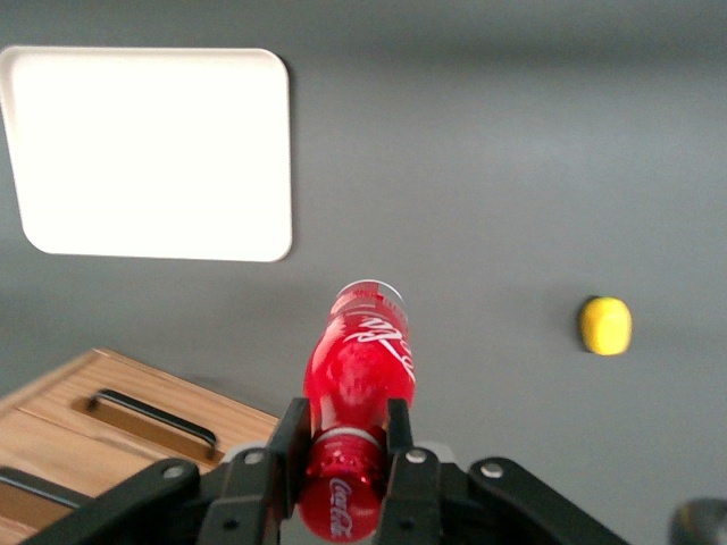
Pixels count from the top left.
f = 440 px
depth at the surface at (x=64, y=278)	63.1 cm
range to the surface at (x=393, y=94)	54.4 cm
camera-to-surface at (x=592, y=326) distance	56.7 cm
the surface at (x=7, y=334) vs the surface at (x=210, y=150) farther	The surface at (x=7, y=334)
